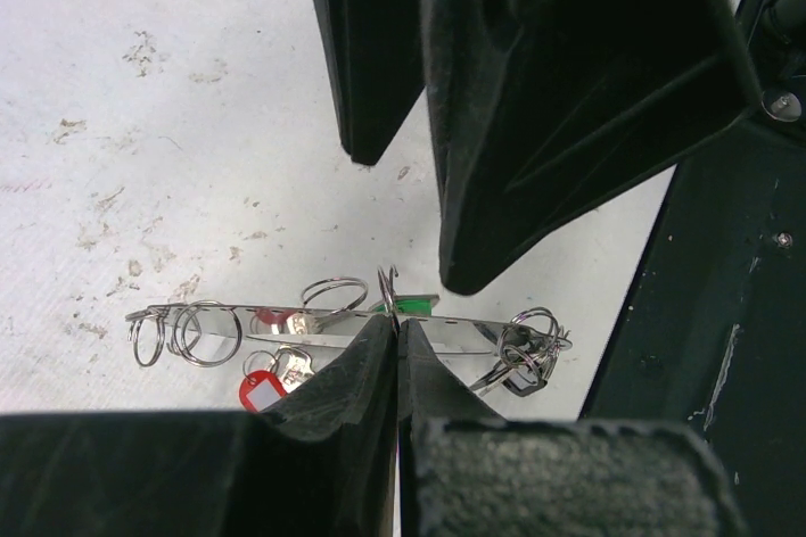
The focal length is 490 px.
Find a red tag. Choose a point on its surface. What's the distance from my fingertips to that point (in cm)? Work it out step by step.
Where the fingertips would meet: pixel (396, 326), depth ≈ 14.9 cm
Red tag: pixel (261, 389), depth ≈ 26.0 cm
Ahead = object depth - fingertip depth = 26.0 - 14.9 = 11.1 cm
Right of the fingertips ≈ -7.6 cm
Down from the fingertips ≈ 4.6 cm
Distance = √(ahead² + right² + down²) = √(11.1² + (-7.6)² + 4.6²) = 14.2 cm
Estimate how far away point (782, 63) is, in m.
0.360
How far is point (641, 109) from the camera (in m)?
0.092
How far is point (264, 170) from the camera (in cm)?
30.4
